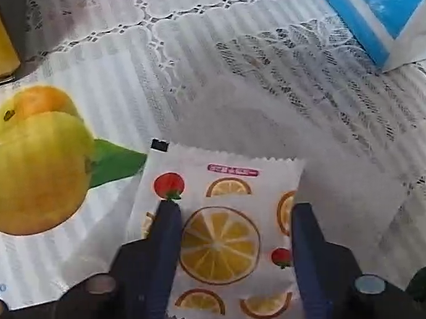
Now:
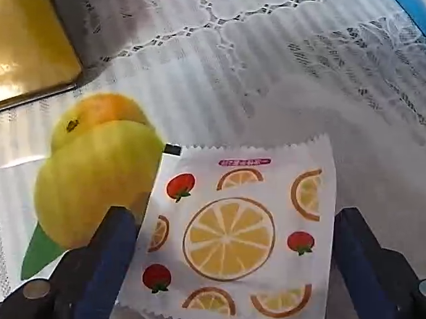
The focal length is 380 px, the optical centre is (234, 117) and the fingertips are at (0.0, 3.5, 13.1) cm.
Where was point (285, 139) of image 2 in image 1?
[206, 133]
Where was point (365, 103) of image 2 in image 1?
[287, 101]
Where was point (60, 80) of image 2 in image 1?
[1, 72]
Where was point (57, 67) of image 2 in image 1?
out of view
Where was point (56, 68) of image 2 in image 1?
out of view
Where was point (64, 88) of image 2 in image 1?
[3, 80]
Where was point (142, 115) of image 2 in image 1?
[73, 107]
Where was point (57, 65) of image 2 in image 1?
out of view
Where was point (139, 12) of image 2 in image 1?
[79, 10]
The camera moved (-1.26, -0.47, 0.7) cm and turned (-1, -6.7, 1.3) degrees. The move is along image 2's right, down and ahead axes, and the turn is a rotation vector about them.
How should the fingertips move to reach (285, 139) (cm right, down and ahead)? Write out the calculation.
In image 1: (206, 133)
Lens distortion: small
Without the rotation = (206, 133) rotated by (1, 6.7, -1.3) degrees = (251, 126)
Parallax in x = 251 - 285 = -34 px
Pixels from centre = 251 - 234 = 17 px
Depth = (focal length · move right - pixels from centre · move ahead) / parallax = (380 · (-1.26) - 17 · 0.7) / (-34) = (-478.8 - 11.9) / (-34) = -490.7 / (-34) = 14.4 cm
Right of the camera = (x - centre x) · depth / focal length = (285 - 234) · 14.4 / 380 = 1.9 cm
Down from the camera = (y - centre y) · depth / focal length = (139 - 117) · 14.4 / 380 = 0.8 cm
Offset = (right, down, depth) - fingertips = (1.9, 0.8, 14.4) - (0.0, 3.5, 13.1) = (1.9, -2.7, 1.3) cm
Between the fingers? no
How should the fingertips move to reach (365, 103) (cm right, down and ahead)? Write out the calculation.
In image 1: (287, 101)
Lens distortion: too large to triangulate
Estimated depth ≈ 15.1 cm
Right of the camera ≈ 5.4 cm
Down from the camera ≈ -0.6 cm
Offset = (right, down, depth) - fingertips = (5.4, -0.6, 15.1) - (0.0, 3.5, 13.1) = (5.4, -4.1, 2.0) cm
Between the fingers? no
